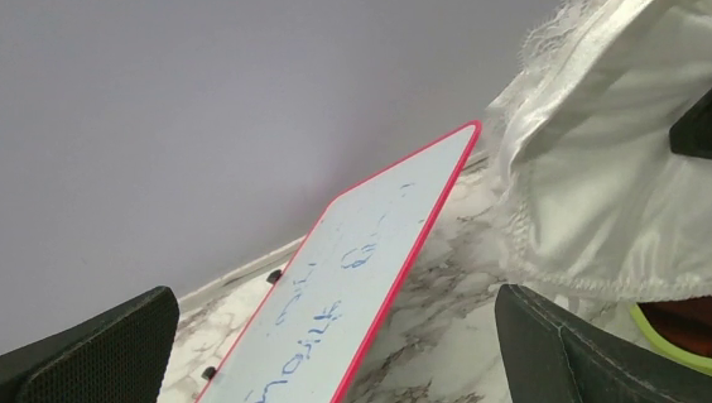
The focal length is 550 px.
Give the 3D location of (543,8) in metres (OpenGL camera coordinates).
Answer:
(0.252, 0.259, -0.743)

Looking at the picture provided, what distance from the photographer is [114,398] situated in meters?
0.108

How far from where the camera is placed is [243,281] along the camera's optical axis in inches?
31.10

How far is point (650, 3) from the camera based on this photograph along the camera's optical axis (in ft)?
0.686

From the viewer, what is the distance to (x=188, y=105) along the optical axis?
67.1cm

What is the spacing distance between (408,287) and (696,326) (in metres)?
0.307

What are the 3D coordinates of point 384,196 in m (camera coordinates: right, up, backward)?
(0.032, 0.005, -0.609)

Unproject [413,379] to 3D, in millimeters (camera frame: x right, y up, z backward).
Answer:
(60, -186, -563)

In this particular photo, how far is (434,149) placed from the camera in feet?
1.935

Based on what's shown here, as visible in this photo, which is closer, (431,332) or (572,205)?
(572,205)

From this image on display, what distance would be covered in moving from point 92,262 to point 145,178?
147 millimetres

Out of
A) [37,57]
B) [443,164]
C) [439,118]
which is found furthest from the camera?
[439,118]

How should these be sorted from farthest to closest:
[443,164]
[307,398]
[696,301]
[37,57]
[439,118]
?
[439,118] → [37,57] → [443,164] → [696,301] → [307,398]

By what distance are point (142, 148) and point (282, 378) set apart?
14.29 inches

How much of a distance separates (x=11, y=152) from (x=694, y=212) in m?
0.681

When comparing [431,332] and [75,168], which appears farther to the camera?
[75,168]

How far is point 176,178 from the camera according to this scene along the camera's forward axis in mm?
713

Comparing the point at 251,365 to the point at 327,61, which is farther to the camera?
the point at 327,61

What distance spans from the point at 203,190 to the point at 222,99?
0.129 meters

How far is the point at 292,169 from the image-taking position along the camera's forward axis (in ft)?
2.483

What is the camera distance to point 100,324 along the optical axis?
109 millimetres

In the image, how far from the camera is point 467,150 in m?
0.523

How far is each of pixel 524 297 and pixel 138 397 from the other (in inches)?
3.58
